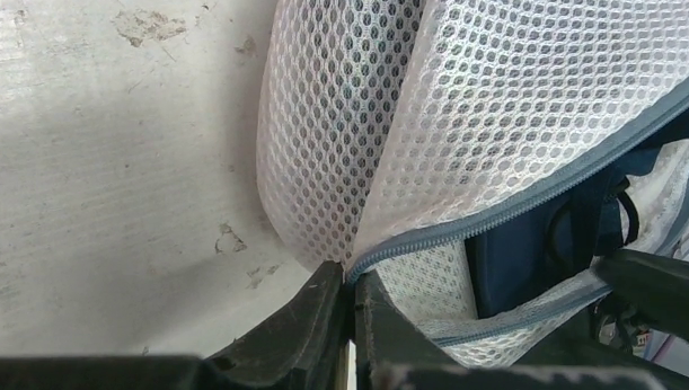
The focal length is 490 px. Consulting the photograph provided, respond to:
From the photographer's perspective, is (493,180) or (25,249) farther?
(25,249)

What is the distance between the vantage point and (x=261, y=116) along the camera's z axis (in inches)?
6.84

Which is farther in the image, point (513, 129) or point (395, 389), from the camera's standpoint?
point (513, 129)

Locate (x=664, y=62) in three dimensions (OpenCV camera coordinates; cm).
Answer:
(8.6, -3.5, 12.7)

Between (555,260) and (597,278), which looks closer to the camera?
(597,278)

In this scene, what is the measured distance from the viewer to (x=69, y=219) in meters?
0.156

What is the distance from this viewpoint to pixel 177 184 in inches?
6.92

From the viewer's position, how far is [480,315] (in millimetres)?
175

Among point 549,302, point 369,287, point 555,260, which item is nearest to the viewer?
point 369,287

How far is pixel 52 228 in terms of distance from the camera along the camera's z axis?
15.3 cm

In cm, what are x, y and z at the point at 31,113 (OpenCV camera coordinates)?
(-9.2, -2.4, 14.7)

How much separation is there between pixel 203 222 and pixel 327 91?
0.233ft

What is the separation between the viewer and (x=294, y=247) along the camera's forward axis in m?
0.178

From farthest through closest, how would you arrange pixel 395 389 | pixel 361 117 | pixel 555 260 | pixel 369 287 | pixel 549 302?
1. pixel 555 260
2. pixel 549 302
3. pixel 361 117
4. pixel 369 287
5. pixel 395 389

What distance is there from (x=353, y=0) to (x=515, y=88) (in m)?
0.052

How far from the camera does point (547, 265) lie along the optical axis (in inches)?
8.28

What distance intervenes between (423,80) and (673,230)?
0.175 meters

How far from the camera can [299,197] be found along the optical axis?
0.545ft

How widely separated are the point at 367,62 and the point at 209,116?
0.218ft

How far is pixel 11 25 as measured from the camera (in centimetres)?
14.2

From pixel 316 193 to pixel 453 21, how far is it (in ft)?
0.223

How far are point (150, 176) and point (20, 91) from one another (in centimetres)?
4.3

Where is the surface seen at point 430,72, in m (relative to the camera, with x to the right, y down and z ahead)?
(0.023, -0.032, 0.128)
